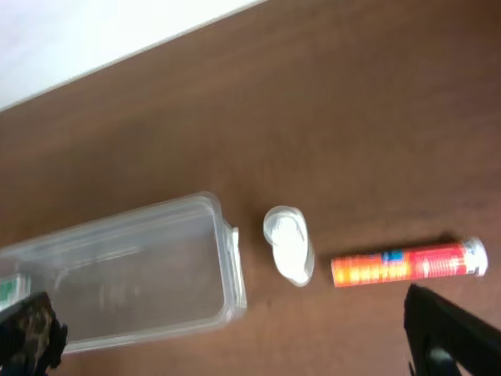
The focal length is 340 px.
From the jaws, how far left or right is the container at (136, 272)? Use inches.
left 4.3 in

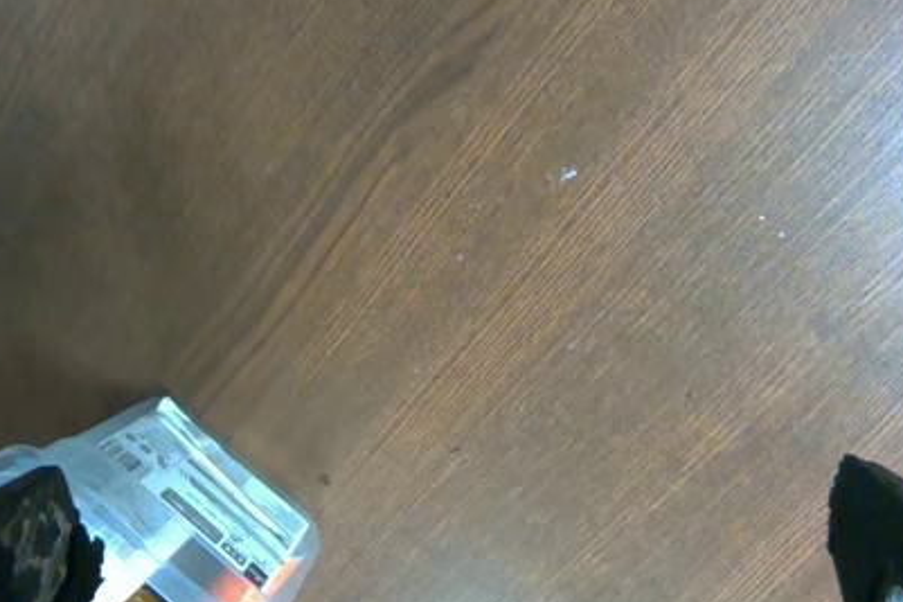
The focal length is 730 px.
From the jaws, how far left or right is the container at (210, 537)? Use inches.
left 3.5 in

